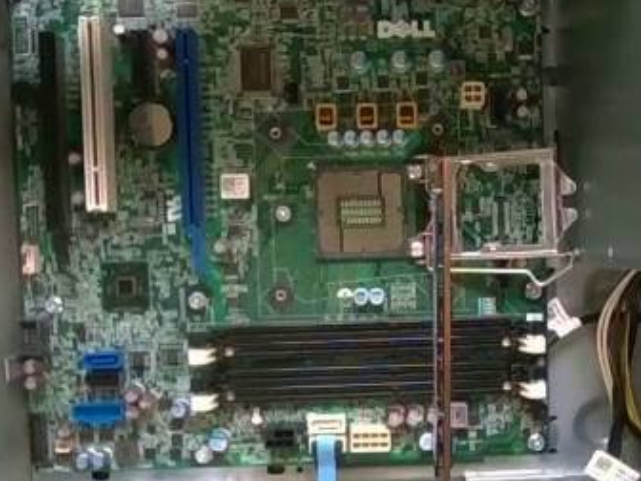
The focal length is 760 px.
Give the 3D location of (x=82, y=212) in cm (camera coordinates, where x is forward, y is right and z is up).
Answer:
(36.1, -10.9, 1.2)

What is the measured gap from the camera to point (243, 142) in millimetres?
356

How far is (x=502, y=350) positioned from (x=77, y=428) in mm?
203

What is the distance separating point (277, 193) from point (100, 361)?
0.368 ft

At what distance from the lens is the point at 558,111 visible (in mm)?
347

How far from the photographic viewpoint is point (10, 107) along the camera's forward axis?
36.7cm

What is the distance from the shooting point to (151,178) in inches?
14.14

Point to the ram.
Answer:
(443, 308)

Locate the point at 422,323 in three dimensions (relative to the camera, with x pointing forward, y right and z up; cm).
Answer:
(34.6, 4.8, -3.9)

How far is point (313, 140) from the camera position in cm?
35.4

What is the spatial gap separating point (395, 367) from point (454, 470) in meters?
0.063

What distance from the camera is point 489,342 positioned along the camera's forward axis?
13.54 inches

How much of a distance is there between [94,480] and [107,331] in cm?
7.5

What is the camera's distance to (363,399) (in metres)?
0.349

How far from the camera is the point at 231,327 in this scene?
1.158ft

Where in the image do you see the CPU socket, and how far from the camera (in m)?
[361, 210], 0.352 m
